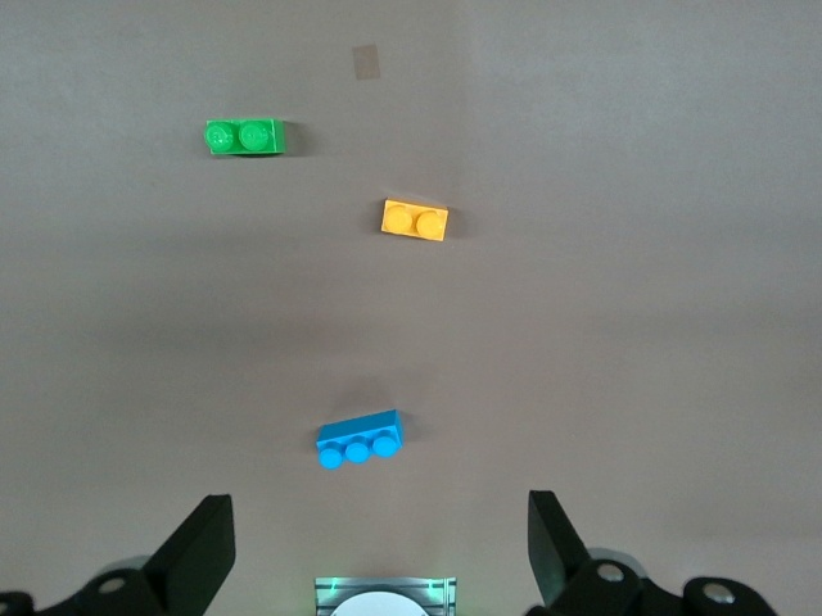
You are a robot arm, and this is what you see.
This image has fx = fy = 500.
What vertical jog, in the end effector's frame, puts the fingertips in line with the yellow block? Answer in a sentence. The up/down offset of the yellow block from the tool axis, in the gripper's frame, is 12.7 cm up.
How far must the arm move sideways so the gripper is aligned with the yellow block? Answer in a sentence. The left-right offset of the yellow block with respect to the end effector is 0.9 cm right.
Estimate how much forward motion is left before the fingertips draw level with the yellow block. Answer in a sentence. The approach-axis offset between the TCP and the yellow block is 34.0 cm.
